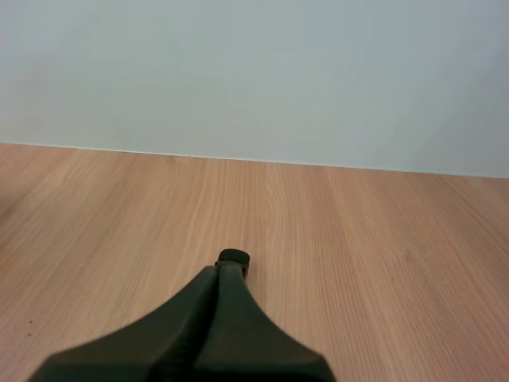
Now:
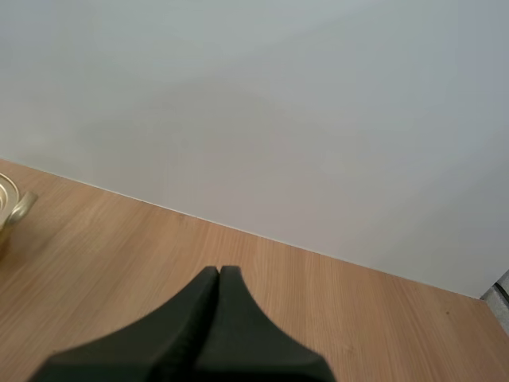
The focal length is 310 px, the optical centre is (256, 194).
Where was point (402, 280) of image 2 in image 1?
[445, 177]
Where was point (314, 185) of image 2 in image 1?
[319, 76]
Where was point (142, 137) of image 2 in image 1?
[99, 65]
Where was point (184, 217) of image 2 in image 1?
[176, 158]
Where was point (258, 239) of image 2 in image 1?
[267, 164]
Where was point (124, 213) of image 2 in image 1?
[103, 166]
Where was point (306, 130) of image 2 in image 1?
[295, 0]
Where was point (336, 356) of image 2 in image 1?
[393, 264]
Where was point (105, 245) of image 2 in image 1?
[84, 200]
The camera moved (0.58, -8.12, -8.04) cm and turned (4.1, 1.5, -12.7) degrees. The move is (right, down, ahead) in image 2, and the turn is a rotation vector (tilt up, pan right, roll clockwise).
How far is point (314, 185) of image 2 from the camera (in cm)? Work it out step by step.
Match in image 1: (319, 76)
Lens distortion: small
With the camera's turn undone = (319, 76) rotated by (-4.1, -1.5, 12.7) degrees = (331, 116)
Disparity in y = 116 - 185 = -69 px
Pixels from centre = 116 - 194 = -78 px
Depth = (focal length · move down - pixels from centre · move ahead) / disparity = (310 · (-8.12) - (-78) · (-8.04)) / (-69) = (-2517.2 - 627.12) / (-69) = -3144.32 / (-69) = 45.6 cm
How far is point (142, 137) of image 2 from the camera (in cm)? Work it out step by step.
Match in image 1: (99, 65)
Lens distortion: small
With the camera's turn undone = (99, 65) rotated by (-4.1, -1.5, 12.7) degrees = (123, 57)
Disparity in y = 57 - 137 = -80 px
Pixels from centre = 57 - 194 = -137 px
Depth = (focal length · move down - pixels from centre · move ahead) / disparity = (310 · (-8.12) - (-137) · (-8.04)) / (-80) = (-2517.2 - 1101.48) / (-80) = -3618.68 / (-80) = 45.2 cm
